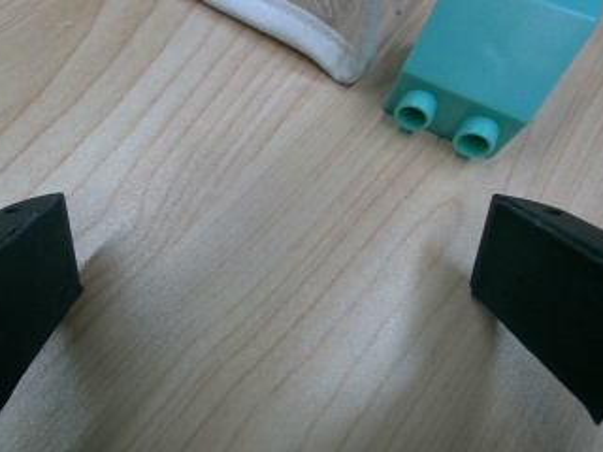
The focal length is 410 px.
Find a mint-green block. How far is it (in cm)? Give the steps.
Location: (488, 72)
Edge pixels: (425, 21), (555, 86)
Size in pixels = √((555 − 425)² + (86 − 21)²) = 145 px
Physical size ≈ 3.2 cm
Distance = focal length × physical size ÷ size in pixels = 410 × 3.2 ÷ 145 = 9.0 cm
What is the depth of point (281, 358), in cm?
8.9
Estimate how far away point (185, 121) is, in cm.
11.2
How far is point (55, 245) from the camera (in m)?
0.077
